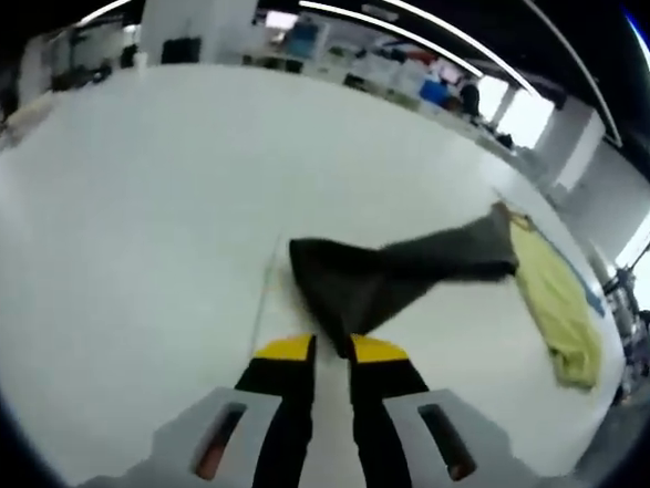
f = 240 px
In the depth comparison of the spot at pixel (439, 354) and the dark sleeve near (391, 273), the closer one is the spot at pixel (439, 354).
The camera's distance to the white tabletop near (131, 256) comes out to 5 inches.
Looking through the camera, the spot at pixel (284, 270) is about 6 inches away.
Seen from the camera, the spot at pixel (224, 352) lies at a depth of 4 inches.
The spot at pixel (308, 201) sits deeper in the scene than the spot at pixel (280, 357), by 5 inches.
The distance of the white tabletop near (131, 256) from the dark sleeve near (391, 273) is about 7 inches.
